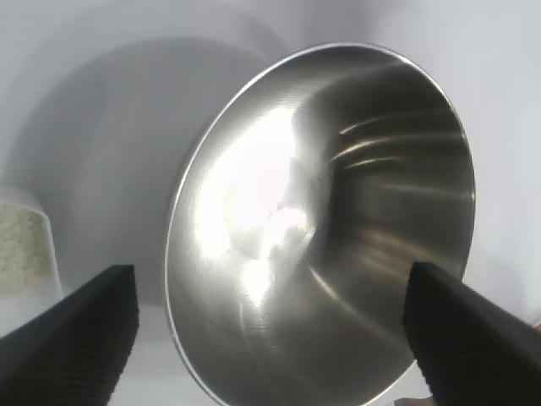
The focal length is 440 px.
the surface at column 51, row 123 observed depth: 24.0cm
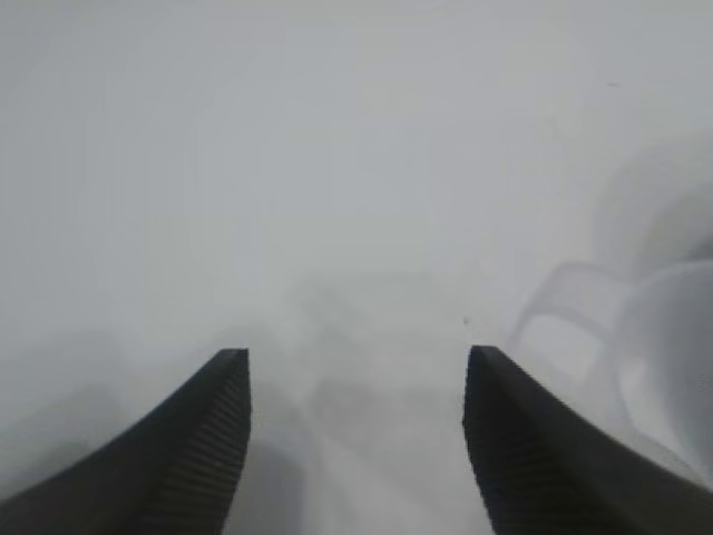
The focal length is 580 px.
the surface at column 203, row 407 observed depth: 9.3cm
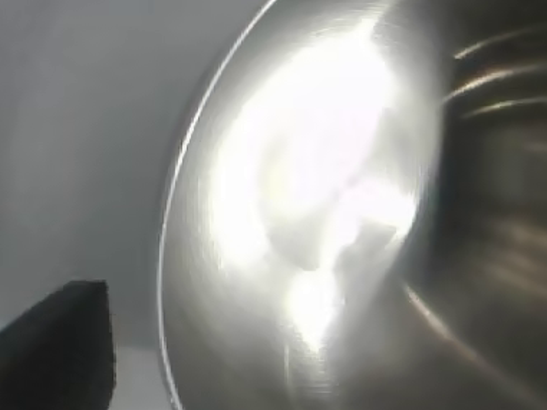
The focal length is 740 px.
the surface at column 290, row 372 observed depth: 31.2cm
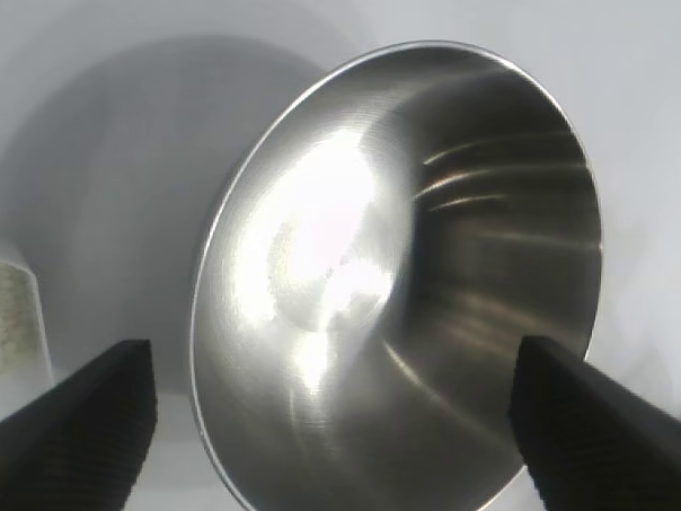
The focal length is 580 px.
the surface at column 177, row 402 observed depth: 29.4cm
